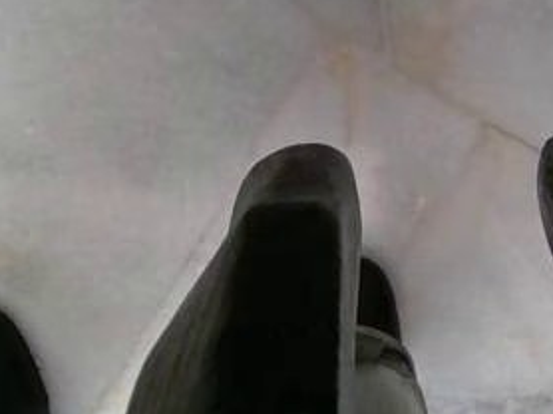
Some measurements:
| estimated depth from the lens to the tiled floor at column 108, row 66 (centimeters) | 65.7 |
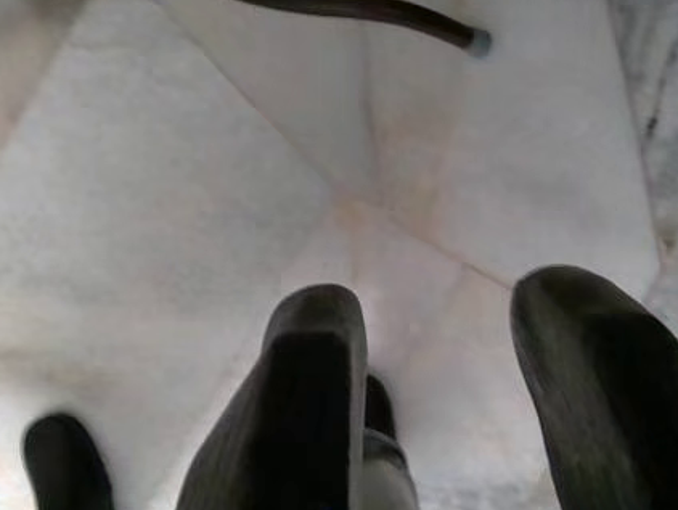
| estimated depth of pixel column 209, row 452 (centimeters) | 6.9 |
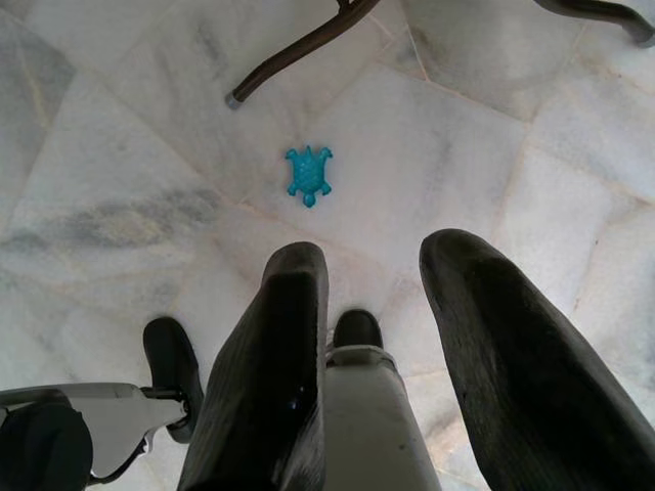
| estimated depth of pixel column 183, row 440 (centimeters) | 62.2 |
